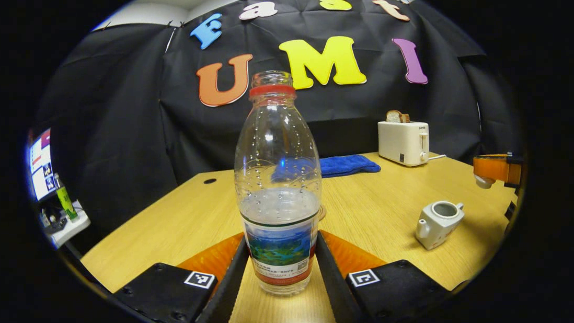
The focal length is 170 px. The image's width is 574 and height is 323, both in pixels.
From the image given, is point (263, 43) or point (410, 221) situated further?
point (263, 43)

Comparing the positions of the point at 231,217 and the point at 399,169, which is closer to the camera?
the point at 231,217

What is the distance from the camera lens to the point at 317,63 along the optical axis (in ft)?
1.828

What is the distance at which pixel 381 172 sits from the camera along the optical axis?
0.437m

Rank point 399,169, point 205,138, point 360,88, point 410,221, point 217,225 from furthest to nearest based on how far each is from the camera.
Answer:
1. point 205,138
2. point 360,88
3. point 399,169
4. point 217,225
5. point 410,221

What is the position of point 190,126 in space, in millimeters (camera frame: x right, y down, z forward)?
(-463, -193, 688)

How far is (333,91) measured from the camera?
0.578m

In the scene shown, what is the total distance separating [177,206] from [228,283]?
419 millimetres

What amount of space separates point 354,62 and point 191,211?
80.8cm

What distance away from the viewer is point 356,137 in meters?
0.624

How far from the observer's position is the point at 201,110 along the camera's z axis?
66.7cm

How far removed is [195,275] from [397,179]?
1.517ft

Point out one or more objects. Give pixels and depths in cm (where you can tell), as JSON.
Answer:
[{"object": "wooden table", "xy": [185, 220], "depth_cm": 29.6}, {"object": "small white lid", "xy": [483, 182]}, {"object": "clear water bottle", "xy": [278, 184]}, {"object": "white teapot", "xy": [439, 223]}, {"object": "side shelf", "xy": [79, 221]}]

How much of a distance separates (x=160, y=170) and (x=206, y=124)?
0.348 m

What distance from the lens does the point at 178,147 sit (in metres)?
0.715

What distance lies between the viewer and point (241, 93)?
0.645 meters

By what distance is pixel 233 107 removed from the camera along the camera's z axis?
65.2 centimetres

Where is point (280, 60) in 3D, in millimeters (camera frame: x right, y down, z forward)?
(-25, -489, 588)
